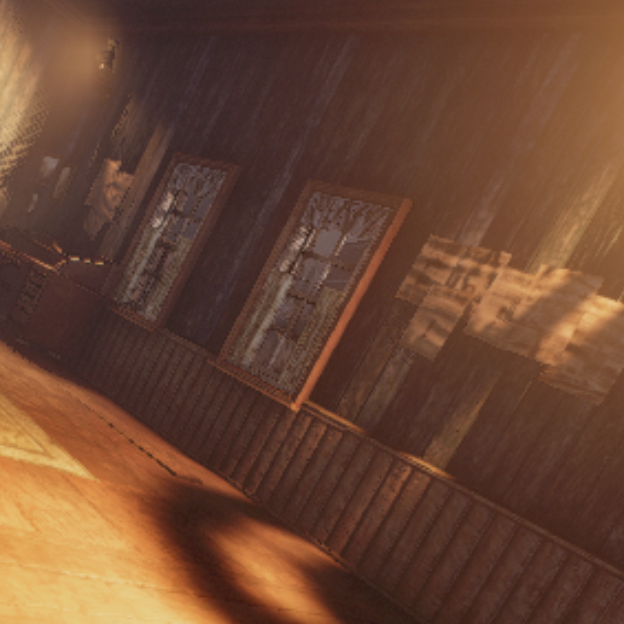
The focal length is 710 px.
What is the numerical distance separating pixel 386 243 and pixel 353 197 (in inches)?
21.9

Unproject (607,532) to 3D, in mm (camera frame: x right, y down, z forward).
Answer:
(1553, 1200, 3873)

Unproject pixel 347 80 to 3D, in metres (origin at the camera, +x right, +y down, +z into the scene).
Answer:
(0.23, -1.83, 6.55)

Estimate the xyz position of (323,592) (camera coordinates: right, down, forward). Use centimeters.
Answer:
(6, 151, 363)

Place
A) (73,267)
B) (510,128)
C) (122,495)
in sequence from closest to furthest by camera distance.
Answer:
(122,495), (510,128), (73,267)

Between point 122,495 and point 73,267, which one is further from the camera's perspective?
point 73,267

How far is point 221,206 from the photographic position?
6875 mm

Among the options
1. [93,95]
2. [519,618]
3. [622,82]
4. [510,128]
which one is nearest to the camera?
[519,618]

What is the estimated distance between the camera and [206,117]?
7.62m

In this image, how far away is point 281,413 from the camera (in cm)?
543

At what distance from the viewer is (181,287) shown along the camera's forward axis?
22.3 feet

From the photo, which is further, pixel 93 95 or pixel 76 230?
pixel 93 95

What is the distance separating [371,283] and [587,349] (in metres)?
1.66

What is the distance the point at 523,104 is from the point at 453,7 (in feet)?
3.66

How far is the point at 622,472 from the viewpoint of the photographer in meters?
3.97

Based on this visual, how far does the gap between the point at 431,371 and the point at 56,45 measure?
7552mm

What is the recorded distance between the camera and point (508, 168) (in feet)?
17.2

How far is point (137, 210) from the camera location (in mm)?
7762

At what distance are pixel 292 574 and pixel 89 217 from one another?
585 centimetres

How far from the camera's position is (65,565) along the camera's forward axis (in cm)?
216

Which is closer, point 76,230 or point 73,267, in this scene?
point 73,267

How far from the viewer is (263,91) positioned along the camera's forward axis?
7.20 m

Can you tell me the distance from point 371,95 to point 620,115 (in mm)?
2020
